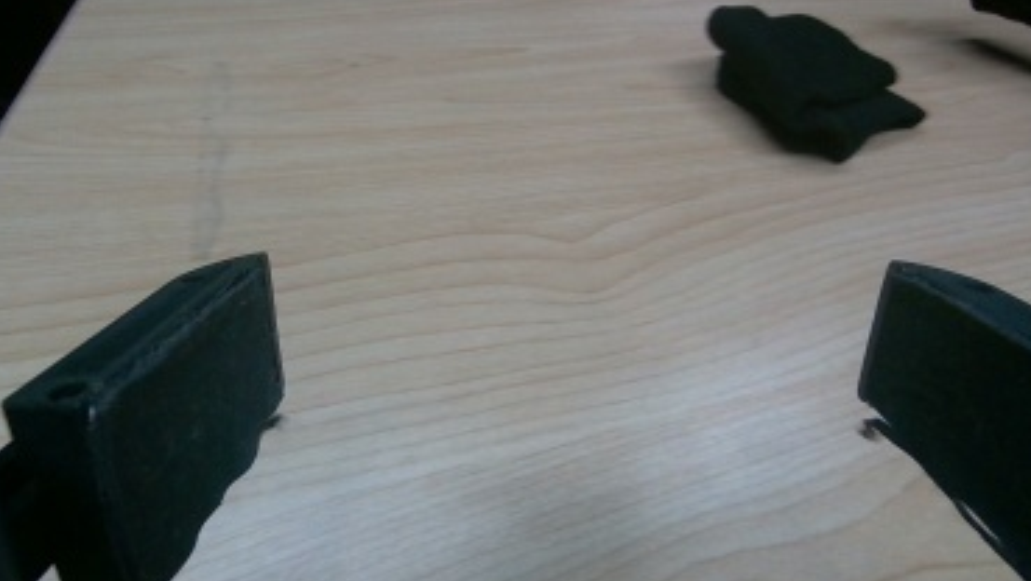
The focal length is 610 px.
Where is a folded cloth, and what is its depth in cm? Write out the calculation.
Position in the image: (806, 79)
Endpoints: (709, 20), (879, 133)
Span in pixels = sqrt((879 - 709)^2 + (133 - 20)^2) = 204 px
Physical span: about 9.4 cm
Distance from the camera = focal length * physical span / span in pixels = 610 * 9.4 / 204 = 28.1 cm
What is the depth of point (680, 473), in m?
0.146
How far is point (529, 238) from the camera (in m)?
0.210
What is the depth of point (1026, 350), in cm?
6.6
